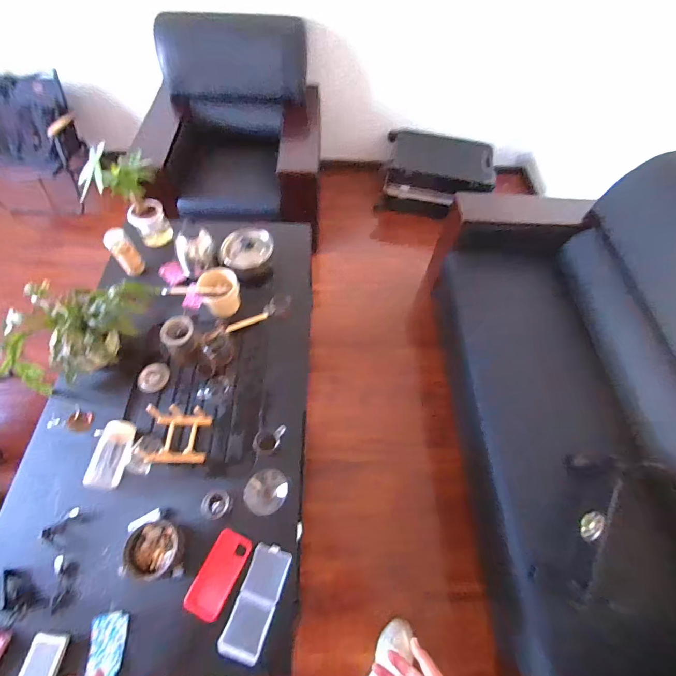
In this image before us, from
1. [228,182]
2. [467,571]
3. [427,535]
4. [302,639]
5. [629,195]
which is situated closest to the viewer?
[302,639]

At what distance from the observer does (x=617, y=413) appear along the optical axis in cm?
121.0

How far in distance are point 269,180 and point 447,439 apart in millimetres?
1801

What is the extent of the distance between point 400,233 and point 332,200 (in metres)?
0.536

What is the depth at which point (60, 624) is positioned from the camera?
2.352 ft

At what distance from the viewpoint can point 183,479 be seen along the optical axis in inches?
34.17

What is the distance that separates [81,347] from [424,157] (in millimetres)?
2139

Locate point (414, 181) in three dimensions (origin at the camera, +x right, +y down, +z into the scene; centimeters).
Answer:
(45.2, -92.1, 201.2)

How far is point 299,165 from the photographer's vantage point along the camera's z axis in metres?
2.065

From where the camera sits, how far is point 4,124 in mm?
1929

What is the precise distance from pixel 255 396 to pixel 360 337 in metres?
1.246

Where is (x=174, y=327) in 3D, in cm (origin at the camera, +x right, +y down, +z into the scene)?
(-45.0, -2.8, 93.9)

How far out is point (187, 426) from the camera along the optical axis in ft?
2.991

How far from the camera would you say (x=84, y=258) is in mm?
1869

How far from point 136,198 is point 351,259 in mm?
1286

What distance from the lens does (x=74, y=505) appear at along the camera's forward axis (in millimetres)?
807

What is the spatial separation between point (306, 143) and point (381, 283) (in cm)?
93.6

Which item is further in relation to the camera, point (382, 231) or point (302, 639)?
point (382, 231)

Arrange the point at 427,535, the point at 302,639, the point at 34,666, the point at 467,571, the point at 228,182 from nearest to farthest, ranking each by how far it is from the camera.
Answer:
the point at 34,666 < the point at 302,639 < the point at 467,571 < the point at 427,535 < the point at 228,182

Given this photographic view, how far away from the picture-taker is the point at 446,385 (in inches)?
72.17

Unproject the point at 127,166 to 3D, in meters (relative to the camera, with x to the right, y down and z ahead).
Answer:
(-0.627, -0.511, 1.019)

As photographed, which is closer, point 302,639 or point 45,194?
point 302,639

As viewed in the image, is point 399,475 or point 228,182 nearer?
point 399,475
